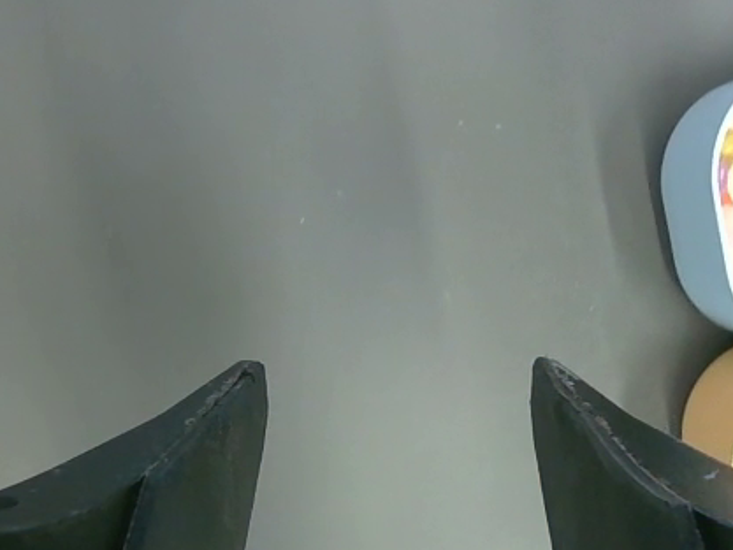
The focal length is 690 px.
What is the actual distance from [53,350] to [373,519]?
0.135m

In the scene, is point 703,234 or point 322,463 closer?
point 703,234

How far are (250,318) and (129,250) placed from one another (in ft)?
0.162

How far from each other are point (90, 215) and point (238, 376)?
14.1cm

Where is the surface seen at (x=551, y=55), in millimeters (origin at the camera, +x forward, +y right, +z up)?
(260, 70, 84)

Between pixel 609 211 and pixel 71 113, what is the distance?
0.664 feet

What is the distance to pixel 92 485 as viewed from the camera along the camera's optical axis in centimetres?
8.3

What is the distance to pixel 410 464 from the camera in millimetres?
266

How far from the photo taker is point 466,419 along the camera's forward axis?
267mm

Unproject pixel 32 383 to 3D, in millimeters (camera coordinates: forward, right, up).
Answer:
(249, -120, -39)

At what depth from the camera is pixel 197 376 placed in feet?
0.836

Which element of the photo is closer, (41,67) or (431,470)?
(41,67)

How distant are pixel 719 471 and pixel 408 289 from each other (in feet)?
0.591

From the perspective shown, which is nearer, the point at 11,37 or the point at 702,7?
the point at 11,37

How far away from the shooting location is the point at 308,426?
0.261m

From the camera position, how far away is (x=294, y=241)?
0.255 metres

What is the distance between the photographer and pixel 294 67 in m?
0.250

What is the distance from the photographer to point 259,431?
0.472 ft

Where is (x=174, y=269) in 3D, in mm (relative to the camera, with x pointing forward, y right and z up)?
(251, -69, 2)

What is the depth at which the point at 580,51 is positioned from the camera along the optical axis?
261 millimetres

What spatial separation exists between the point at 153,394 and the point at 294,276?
0.220 feet
